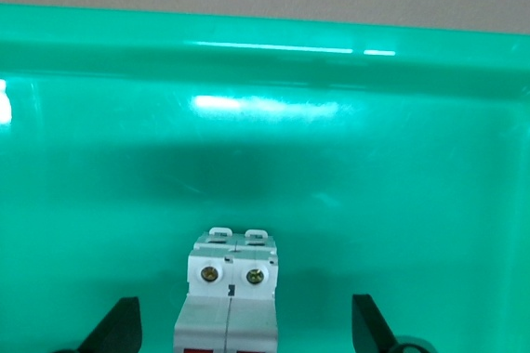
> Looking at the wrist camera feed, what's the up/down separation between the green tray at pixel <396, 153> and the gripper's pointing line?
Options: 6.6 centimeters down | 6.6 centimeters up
6.6 centimeters up
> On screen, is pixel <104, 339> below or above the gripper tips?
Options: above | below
below
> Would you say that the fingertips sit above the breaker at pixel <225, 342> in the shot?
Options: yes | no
yes
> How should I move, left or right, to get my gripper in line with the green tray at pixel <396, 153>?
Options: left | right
right
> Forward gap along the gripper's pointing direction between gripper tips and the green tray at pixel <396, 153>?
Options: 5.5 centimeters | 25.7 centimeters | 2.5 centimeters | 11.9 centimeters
2.5 centimeters
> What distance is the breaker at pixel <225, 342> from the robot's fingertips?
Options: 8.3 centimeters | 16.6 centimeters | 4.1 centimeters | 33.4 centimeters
4.1 centimeters
